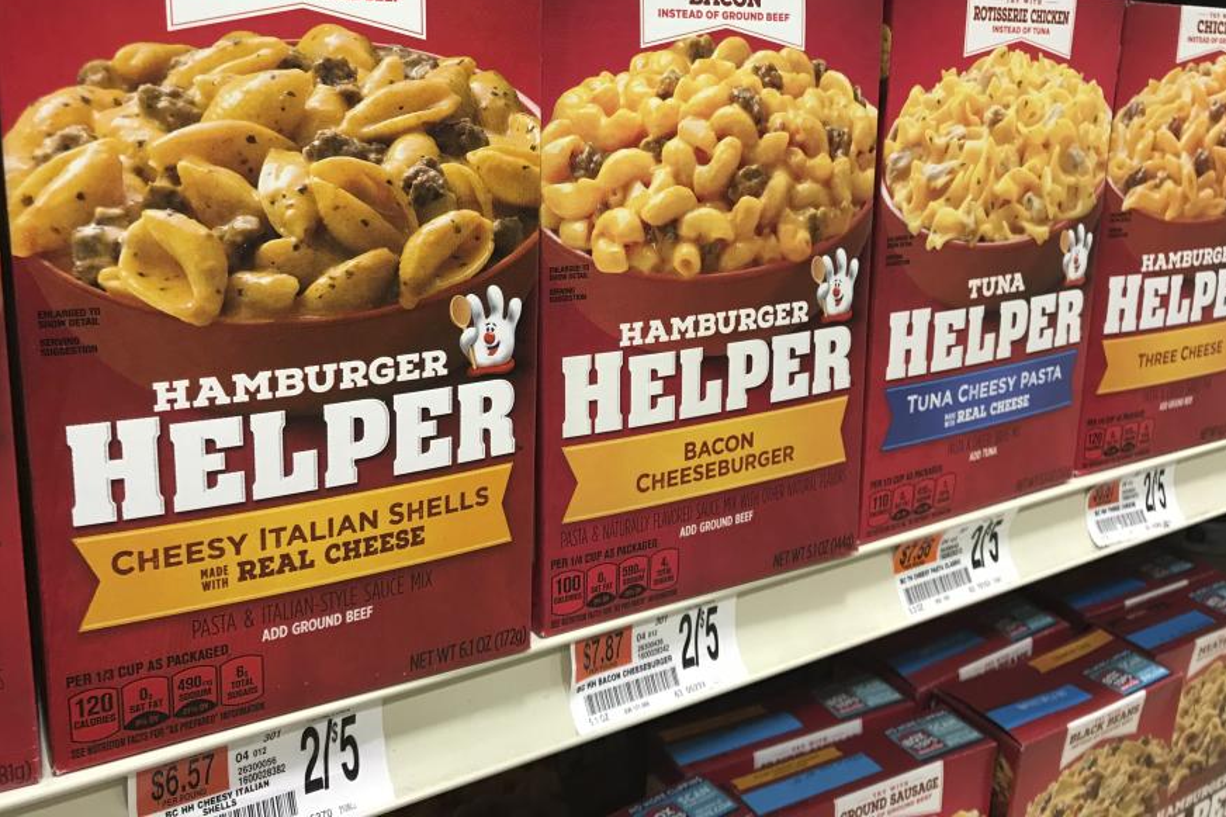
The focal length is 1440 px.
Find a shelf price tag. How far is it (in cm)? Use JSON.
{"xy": [654, 665], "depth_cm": 42.3}
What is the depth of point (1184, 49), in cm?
50.6
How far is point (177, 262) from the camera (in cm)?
33.0
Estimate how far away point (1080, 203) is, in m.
0.489
